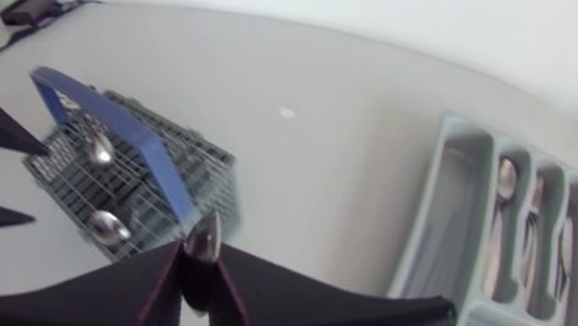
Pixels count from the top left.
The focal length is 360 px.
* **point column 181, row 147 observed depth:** 340 mm
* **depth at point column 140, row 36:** 717 mm
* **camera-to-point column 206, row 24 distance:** 734 mm
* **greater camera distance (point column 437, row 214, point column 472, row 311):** point column 437, row 214
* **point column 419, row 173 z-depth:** 469 mm
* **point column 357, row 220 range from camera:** 425 mm
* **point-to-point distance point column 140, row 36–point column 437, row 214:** 692 mm
